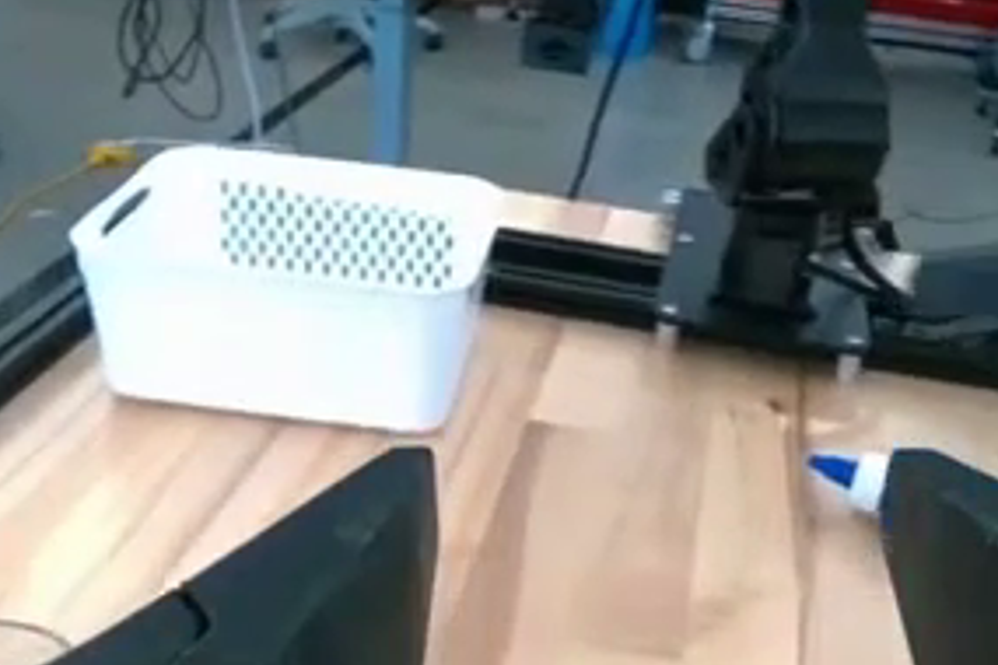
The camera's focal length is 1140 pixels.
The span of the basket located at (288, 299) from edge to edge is 18.7 cm.
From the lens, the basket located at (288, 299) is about 52.5 cm away.
